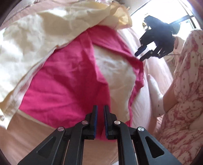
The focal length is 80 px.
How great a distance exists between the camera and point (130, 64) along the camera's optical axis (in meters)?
0.223

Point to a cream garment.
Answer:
(41, 33)

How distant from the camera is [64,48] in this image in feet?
0.475

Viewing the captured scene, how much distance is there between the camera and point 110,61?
7.51 inches

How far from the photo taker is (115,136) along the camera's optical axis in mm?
64

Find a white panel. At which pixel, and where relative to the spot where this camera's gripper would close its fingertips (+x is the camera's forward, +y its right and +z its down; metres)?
[118,74], offset (0.056, 0.043, -0.065)

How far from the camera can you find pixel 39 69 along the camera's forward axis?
0.352 ft

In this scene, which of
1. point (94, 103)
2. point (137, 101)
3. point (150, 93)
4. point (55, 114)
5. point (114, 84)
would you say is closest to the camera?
point (55, 114)

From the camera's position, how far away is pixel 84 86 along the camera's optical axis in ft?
0.465

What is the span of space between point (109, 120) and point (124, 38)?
31.7cm

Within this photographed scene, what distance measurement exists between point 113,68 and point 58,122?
16.8 cm

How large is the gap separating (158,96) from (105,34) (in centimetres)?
34.6

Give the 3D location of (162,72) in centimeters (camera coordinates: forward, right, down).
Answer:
(44.1, 45.3, -10.2)

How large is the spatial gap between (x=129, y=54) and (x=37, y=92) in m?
0.267

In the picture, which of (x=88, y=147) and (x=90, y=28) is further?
(x=90, y=28)

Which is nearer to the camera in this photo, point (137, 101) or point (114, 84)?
point (114, 84)

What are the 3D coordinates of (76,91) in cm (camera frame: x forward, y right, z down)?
(13.8, -4.5, 0.9)

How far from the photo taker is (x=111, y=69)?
0.604 ft

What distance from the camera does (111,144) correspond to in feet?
0.475
